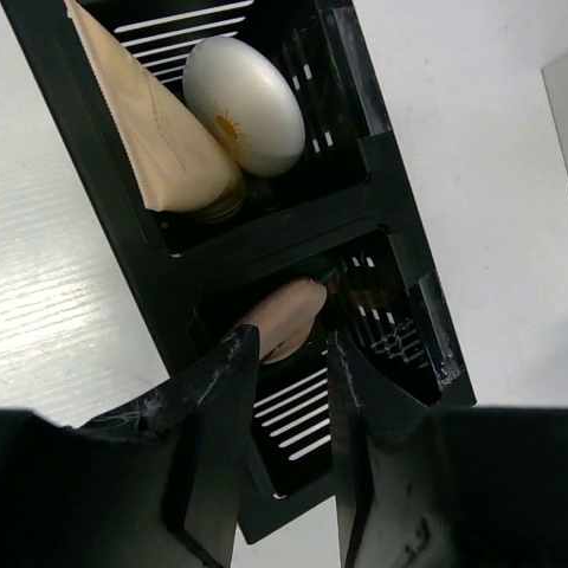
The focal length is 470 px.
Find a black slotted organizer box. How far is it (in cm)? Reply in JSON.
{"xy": [344, 207], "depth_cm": 16.5}
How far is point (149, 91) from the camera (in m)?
0.13
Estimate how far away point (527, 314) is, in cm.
37.2
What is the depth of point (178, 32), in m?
0.17
